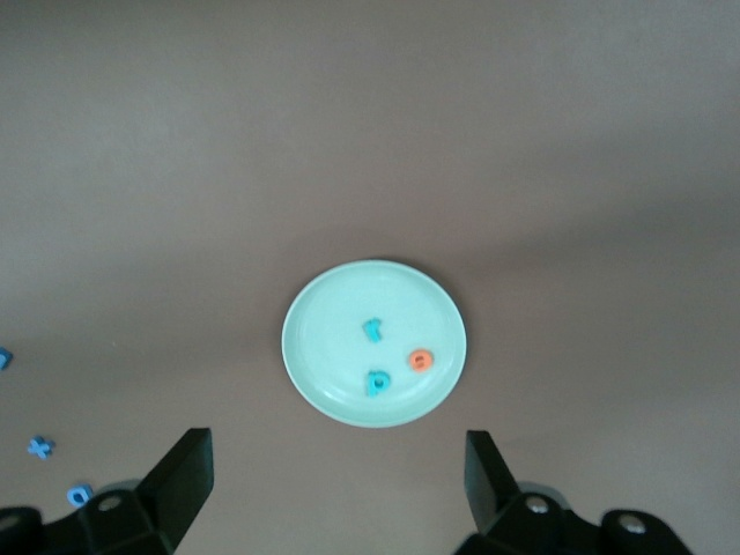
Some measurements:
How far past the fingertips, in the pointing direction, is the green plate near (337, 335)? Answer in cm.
33.4

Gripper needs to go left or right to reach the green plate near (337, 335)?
left

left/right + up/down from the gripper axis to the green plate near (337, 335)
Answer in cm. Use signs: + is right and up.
[-2.6, -4.2]

